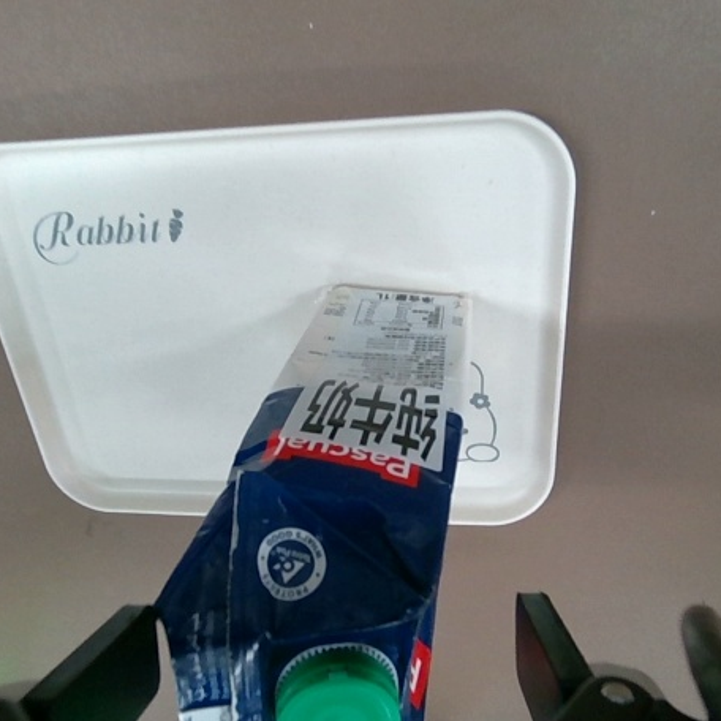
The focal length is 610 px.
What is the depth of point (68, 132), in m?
0.298
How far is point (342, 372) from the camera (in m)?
0.211
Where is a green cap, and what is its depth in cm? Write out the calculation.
Pixel: (328, 715)
Edge pixels: (275, 702), (399, 702)
Apparent size = 399 - 275 = 124 px
Actual size ~ 2.5 cm
Distance from the camera = focal length * actual size / apparent size = 610 * 2.5 / 124 = 12.3 cm
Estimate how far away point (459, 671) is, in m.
0.428
